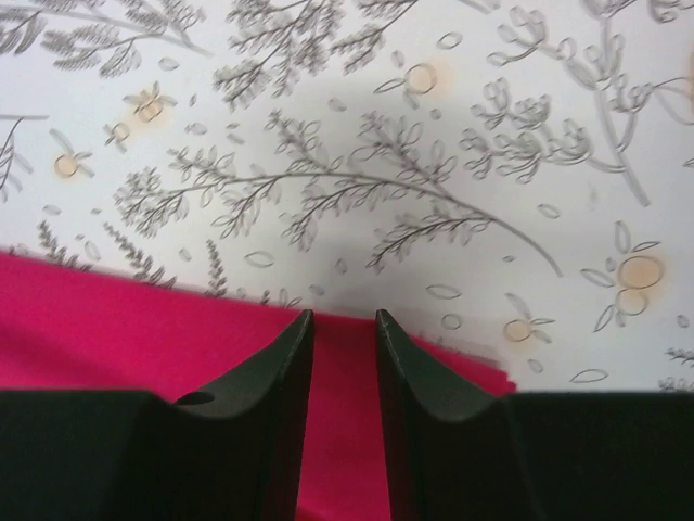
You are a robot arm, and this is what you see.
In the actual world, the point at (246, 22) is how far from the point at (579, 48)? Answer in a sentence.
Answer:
It's about 0.104 m.
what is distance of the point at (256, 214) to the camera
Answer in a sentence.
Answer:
I'd estimate 0.153 m.
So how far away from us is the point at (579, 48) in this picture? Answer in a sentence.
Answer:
It's 0.125 m away.
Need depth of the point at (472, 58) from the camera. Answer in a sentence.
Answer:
It's roughly 0.131 m from the lens.
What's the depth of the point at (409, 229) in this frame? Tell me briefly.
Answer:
Close to 0.145 m.
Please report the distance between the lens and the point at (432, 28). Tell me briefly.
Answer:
Looks like 0.131 m.
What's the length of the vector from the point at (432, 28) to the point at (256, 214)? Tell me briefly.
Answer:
About 0.083 m apart.
